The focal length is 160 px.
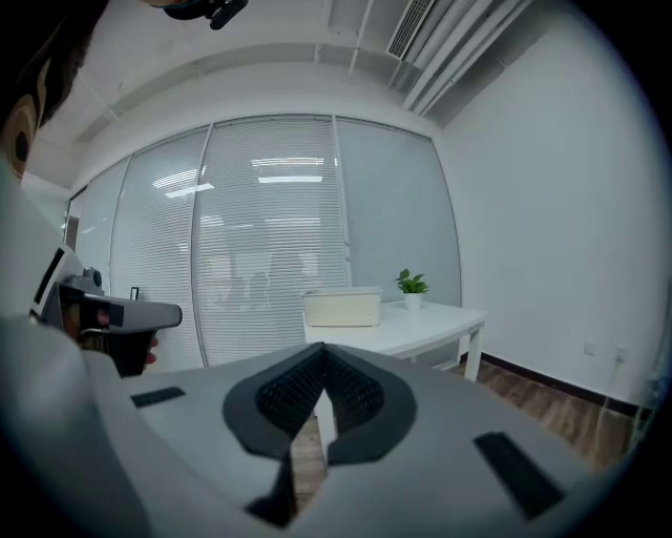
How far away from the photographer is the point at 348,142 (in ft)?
3.63

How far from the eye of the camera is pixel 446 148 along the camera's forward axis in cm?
126.3

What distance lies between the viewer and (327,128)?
108.8 centimetres

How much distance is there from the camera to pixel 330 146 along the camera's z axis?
42.58 inches

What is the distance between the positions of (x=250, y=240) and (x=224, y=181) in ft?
1.70

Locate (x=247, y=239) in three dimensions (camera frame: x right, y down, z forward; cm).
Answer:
(-55.4, -18.9, 95.5)

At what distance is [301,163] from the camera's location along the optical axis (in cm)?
103.7

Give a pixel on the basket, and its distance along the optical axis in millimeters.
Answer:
(343, 308), 634 millimeters

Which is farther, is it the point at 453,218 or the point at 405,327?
the point at 453,218

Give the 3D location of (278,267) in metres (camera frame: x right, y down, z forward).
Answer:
(-0.340, -0.003, 0.982)

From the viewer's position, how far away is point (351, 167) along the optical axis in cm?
109.4

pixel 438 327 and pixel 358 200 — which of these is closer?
pixel 438 327

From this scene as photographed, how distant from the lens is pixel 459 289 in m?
1.22

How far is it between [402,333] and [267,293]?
31.74 inches

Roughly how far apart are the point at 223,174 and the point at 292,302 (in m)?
1.06

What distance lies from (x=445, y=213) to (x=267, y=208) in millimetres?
1506

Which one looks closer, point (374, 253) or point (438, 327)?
point (438, 327)

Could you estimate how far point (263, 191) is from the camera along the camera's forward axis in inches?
38.71
